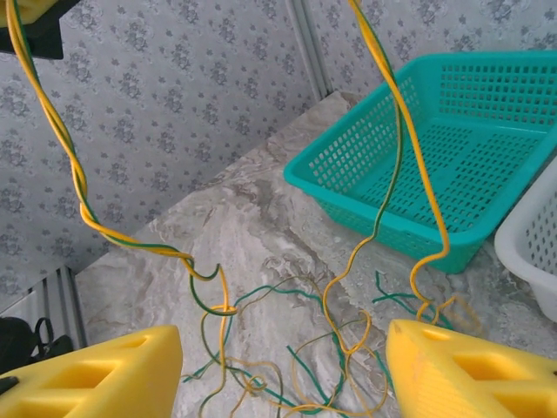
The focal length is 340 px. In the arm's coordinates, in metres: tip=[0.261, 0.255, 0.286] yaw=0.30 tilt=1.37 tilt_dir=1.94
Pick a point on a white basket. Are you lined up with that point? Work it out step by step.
White basket: at (526, 235)
Where the gripper would land if lowered vertically: below the image
Gap right in the image ~ 0.160 m
Gap up in the image ~ 0.157 m
Image right, in the arm's axes = (cos(yaw), sin(yaw)) = (cos(0.30), sin(0.30)) = (0.955, 0.296)
Image up, in the arm's axes = (-sin(yaw), cos(yaw)) = (-0.296, 0.955)
Move = gap right * image right + gap up * image up = 0.160 * (0.955, 0.296) + 0.157 * (-0.296, 0.955) = (0.106, 0.197) m
New position = tip + move = (0.261, 0.255) + (0.106, 0.197) = (0.367, 0.452) m
Length of the move = sqrt(0.106**2 + 0.197**2) = 0.224 m
Lined up (within 0.02 m)? 0.224 >= 0.02, so no
